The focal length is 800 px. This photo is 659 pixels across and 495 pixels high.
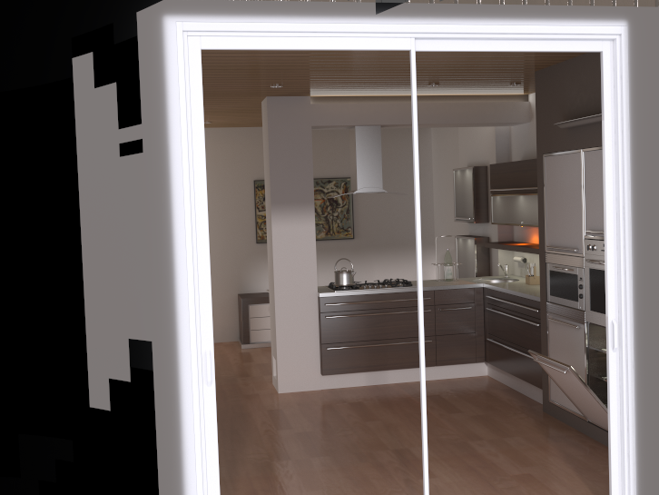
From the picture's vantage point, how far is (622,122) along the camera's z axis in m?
4.19

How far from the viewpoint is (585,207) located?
5650 mm

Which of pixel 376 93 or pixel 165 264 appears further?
pixel 376 93

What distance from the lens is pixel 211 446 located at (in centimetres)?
386

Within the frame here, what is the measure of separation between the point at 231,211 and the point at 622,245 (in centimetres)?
656

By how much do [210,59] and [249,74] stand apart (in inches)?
26.9

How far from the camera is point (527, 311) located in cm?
673

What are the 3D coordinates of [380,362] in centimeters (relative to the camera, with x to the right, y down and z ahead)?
(48, 107, 749)

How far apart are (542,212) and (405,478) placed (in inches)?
95.5

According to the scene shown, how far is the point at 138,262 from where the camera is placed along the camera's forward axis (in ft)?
12.2

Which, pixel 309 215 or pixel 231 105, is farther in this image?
pixel 231 105

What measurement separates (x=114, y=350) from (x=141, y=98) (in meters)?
1.16

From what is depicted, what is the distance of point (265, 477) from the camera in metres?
5.17

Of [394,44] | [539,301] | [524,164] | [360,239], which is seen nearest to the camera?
[394,44]

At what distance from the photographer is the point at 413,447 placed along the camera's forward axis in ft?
18.6

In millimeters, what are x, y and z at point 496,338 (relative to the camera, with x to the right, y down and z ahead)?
(1539, 834, 7398)

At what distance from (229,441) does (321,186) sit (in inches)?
195

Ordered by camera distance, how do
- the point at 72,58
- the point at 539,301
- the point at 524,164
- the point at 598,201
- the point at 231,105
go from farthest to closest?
the point at 231,105 > the point at 524,164 > the point at 539,301 > the point at 598,201 > the point at 72,58

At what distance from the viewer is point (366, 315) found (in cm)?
741

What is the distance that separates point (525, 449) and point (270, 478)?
1758 mm

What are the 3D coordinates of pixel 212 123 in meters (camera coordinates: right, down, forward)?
(-1.39, -1.47, 9.57)

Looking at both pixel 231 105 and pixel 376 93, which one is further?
pixel 231 105

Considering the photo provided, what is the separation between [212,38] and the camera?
3.76 meters
